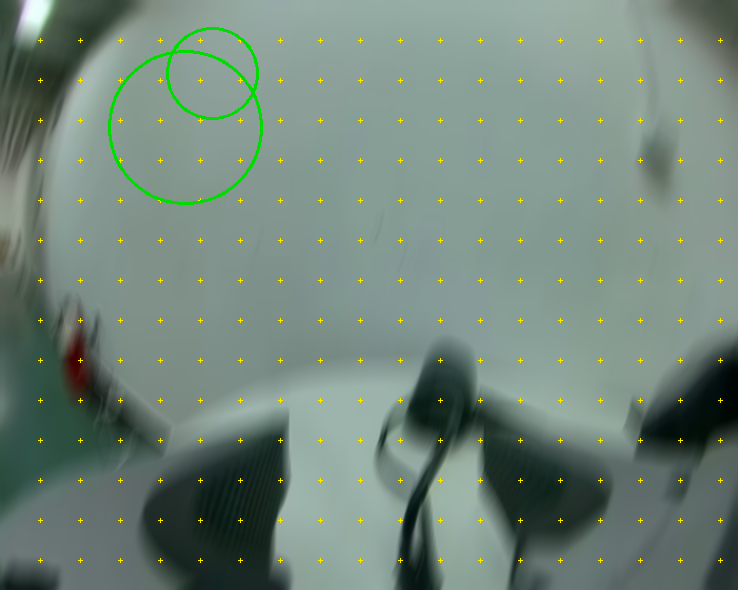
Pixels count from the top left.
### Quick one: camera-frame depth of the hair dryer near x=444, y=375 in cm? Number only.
22.5

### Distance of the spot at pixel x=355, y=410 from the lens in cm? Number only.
25.3

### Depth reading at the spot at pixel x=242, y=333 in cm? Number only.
51.7

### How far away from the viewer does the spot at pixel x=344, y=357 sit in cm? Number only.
46.1

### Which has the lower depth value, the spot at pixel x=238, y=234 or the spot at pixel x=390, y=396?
spot at pixel x=390, y=396

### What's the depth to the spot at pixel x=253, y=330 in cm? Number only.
50.7

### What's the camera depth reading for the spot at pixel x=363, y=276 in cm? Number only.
42.9

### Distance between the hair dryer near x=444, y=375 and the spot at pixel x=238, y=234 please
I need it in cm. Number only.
49.3

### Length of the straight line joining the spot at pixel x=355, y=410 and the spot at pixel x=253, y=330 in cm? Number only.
35.8

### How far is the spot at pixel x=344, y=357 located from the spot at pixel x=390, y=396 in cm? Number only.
18.7

